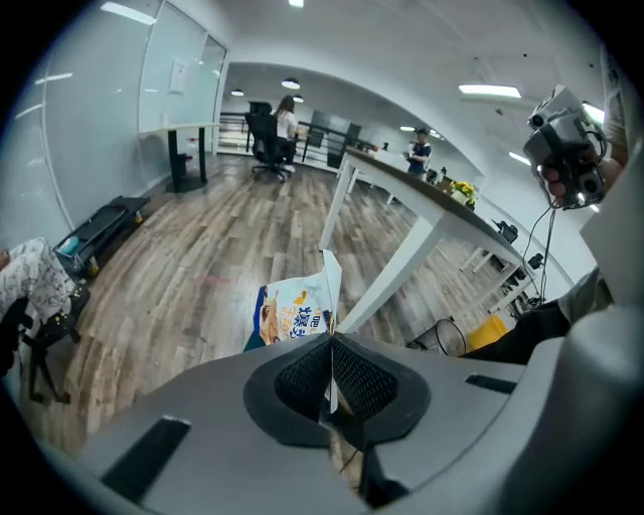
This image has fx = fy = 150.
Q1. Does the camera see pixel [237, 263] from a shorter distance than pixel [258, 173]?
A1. yes

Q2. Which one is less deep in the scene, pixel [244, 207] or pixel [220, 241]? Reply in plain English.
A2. Pixel [220, 241] is closer.

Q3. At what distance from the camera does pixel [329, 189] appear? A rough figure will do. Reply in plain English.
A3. 2.5 metres, roughly.

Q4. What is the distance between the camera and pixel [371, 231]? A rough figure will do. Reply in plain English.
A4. Looks like 1.8 metres.

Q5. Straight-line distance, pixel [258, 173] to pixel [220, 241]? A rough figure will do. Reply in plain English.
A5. About 1.8 metres, straight-line.

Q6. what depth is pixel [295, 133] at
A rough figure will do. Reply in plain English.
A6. Close to 2.0 metres.

